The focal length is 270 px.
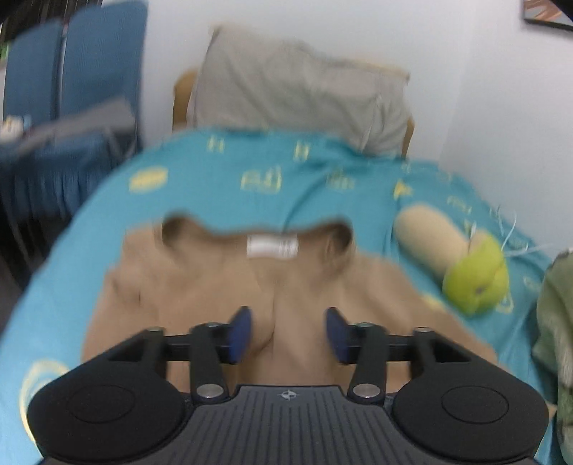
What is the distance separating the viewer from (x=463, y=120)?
87.9 cm

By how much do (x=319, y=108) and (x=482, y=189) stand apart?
27.51 inches

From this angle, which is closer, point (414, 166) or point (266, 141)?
point (266, 141)

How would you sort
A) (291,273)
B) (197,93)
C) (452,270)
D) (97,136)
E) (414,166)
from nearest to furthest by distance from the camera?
(291,273) → (452,270) → (97,136) → (197,93) → (414,166)

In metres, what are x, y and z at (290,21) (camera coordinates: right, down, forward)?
(0.002, -0.814, 0.696)

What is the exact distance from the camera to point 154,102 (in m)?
0.824

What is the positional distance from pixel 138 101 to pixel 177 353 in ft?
3.611

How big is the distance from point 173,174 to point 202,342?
1.386 ft

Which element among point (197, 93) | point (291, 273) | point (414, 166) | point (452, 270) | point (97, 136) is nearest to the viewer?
point (291, 273)

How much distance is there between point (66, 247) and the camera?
263mm

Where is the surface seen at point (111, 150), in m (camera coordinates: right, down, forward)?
(-0.511, -0.280, 0.597)

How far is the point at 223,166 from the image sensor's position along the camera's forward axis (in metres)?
0.485

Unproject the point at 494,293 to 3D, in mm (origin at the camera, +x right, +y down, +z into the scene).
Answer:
(283, 63, 285)

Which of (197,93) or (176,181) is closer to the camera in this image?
(176,181)

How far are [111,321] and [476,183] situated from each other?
116.2 cm

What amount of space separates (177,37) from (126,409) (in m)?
1.104

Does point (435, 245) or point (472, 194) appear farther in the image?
point (472, 194)

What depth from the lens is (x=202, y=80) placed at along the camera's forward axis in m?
0.656

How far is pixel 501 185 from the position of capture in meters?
0.729

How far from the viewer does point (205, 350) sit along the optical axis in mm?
80

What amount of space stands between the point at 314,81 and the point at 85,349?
2.719 feet

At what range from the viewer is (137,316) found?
18.1cm

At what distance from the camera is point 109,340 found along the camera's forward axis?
0.158 m
